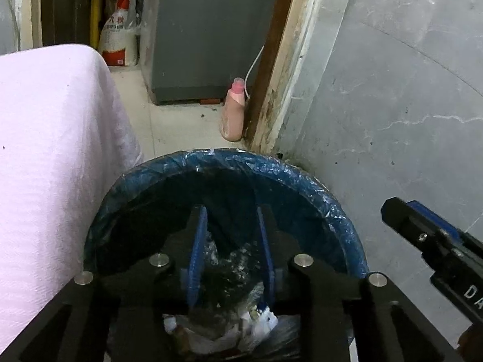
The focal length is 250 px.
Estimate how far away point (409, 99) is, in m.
0.450
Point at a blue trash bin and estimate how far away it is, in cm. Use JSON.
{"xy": [151, 200], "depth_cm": 27.2}
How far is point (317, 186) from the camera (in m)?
0.276
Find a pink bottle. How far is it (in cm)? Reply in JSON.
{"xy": [235, 101], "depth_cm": 87.1}
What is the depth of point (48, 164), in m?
0.096
